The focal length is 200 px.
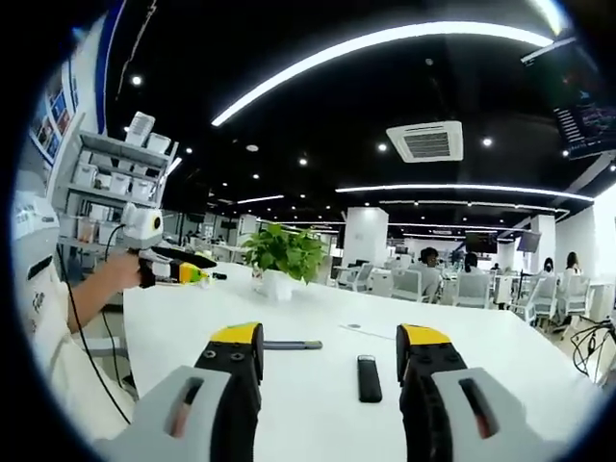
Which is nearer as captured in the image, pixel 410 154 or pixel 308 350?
pixel 308 350

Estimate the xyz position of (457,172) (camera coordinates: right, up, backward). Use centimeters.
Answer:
(268.0, 129.2, -332.8)

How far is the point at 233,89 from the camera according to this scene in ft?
6.50

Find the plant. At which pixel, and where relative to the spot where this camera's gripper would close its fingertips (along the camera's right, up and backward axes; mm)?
(281,256), offset (-189, -26, -682)

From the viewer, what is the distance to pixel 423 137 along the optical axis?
2131 millimetres

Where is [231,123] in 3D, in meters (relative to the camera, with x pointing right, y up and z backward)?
(-1.597, 1.921, -2.790)

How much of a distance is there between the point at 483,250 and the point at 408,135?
2165 millimetres

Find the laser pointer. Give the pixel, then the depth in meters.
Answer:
[291, 345], 0.401 meters

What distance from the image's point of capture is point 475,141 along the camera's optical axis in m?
2.31

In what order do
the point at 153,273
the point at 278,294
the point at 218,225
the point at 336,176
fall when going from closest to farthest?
the point at 153,273
the point at 278,294
the point at 336,176
the point at 218,225

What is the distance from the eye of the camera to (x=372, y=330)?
0.57 metres

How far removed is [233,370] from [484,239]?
3631mm

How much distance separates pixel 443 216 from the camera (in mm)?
5220

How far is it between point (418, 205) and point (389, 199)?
909 millimetres

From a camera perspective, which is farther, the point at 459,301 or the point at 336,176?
the point at 336,176

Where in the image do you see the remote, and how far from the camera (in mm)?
(369,378), 285 mm

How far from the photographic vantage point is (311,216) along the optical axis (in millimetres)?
5339

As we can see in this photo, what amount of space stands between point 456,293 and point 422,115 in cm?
245.7

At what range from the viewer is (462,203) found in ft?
15.28

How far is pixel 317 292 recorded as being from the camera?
113.4 cm
